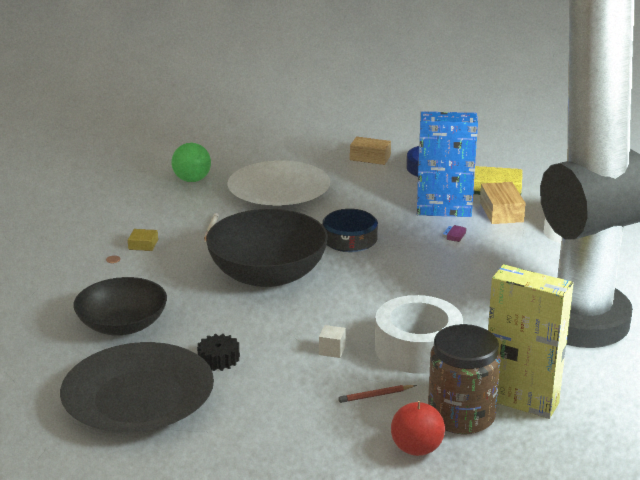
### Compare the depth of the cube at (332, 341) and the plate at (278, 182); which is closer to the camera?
The cube

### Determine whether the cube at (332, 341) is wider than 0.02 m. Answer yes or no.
Yes

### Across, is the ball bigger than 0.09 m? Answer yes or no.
No

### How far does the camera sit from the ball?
About 1.92 m

